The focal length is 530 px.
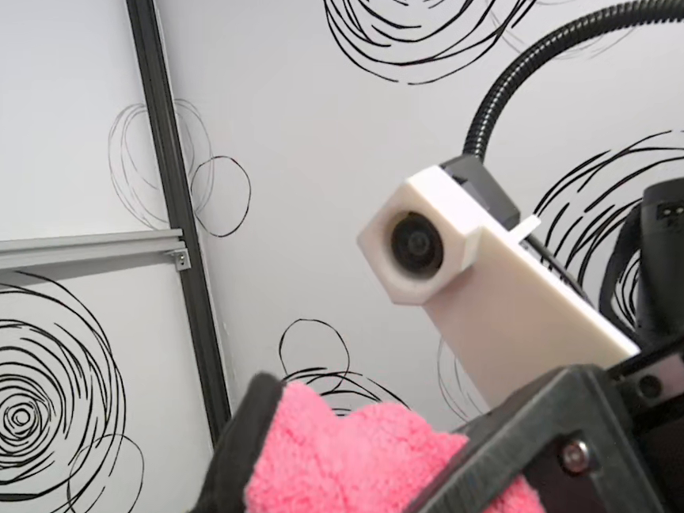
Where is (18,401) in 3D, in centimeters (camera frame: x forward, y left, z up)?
(60.4, 38.2, -16.3)

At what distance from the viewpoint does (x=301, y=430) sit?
11.0 cm

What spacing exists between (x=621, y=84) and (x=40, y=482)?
2.615 feet

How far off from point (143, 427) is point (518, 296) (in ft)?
2.362

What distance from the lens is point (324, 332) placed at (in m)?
0.796

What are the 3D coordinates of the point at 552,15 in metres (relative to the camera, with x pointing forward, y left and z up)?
(0.640, -0.238, 0.251)

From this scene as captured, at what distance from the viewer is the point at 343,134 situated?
0.758 meters

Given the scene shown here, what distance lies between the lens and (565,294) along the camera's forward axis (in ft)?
0.522

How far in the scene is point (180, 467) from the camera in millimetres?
798

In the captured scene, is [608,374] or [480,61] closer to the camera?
[608,374]

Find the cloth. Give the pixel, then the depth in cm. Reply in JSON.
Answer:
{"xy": [368, 473], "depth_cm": 10.8}

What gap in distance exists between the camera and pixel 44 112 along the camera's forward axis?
0.701m

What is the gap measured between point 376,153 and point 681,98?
34.8 cm

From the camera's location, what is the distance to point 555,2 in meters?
0.638

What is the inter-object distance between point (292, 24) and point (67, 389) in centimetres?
55.2

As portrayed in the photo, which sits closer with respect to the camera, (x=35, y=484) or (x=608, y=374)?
(x=608, y=374)

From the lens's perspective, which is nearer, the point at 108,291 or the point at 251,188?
the point at 108,291

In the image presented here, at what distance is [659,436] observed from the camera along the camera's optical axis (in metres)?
0.127
